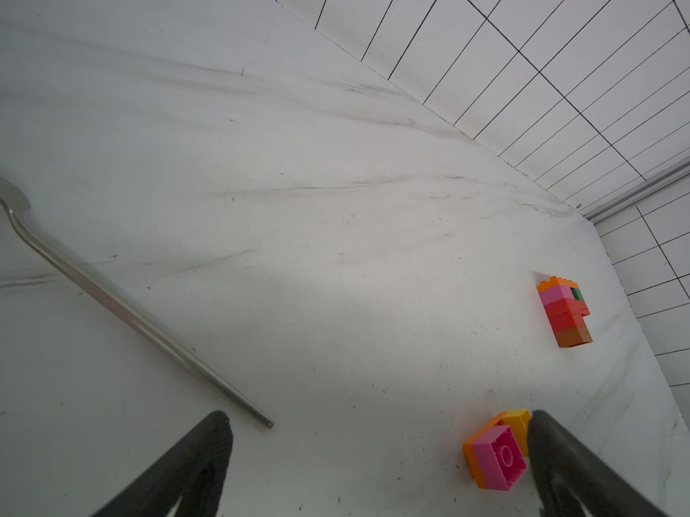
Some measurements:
The spot at pixel (315,40) lies at roughly 38.7 centimetres from the camera.
The spot at pixel (112,317) has a depth from the camera of 16.5 centimetres.
The spot at pixel (260,406) sits 17.9 centimetres from the camera.
Looking through the camera, the spot at pixel (186,490) is about 8.1 centimetres away.
The distance from the camera to the spot at pixel (176,320) comes out to 17.8 centimetres.
